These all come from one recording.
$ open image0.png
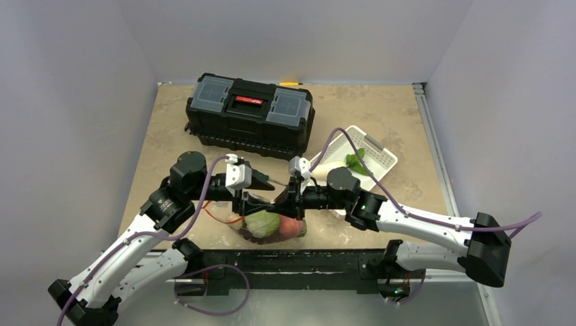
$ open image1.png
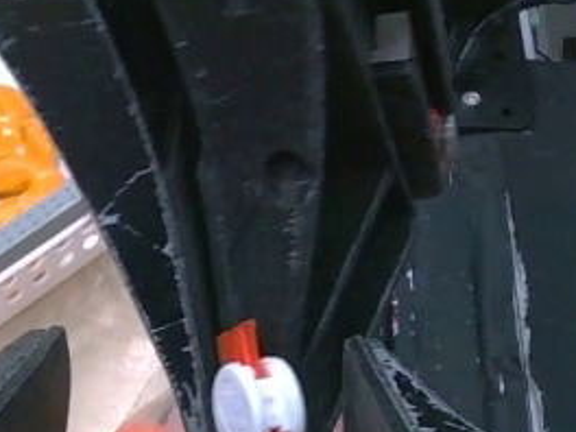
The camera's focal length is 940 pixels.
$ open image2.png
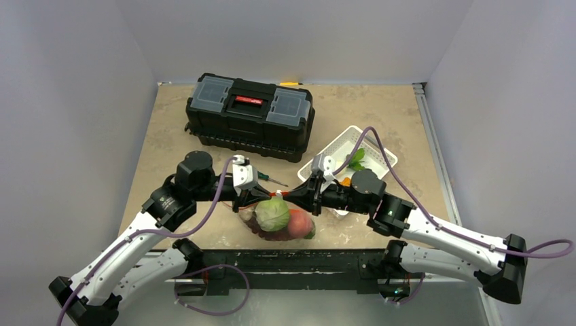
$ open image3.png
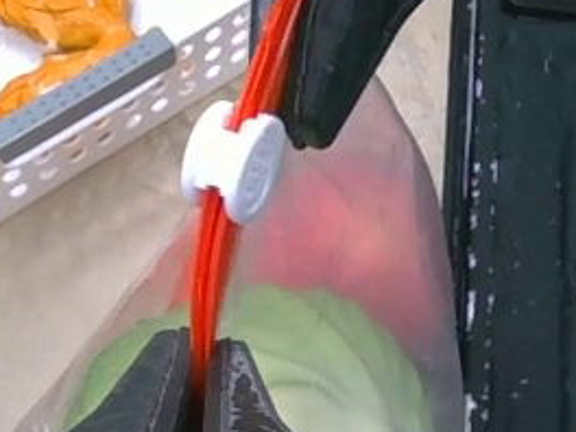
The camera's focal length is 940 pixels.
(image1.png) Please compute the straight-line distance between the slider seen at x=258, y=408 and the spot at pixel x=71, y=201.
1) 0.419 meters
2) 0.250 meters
2)

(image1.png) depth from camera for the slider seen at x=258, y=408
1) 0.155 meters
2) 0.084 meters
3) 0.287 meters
1)

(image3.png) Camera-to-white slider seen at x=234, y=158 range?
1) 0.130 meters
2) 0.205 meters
1)

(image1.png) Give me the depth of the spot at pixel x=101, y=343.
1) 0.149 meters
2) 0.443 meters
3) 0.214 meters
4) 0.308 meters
2)

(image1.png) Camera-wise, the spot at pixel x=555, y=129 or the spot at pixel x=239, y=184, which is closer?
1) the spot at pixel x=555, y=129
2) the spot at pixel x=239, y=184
2)

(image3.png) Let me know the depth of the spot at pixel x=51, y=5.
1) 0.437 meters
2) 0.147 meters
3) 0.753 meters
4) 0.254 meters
1)

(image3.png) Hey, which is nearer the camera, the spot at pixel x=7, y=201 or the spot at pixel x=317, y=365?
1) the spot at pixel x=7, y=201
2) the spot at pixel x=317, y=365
2)

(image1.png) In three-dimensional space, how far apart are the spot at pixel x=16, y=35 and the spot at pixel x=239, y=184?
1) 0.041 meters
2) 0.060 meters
1)

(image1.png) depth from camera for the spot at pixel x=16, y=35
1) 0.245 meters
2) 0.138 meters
2)

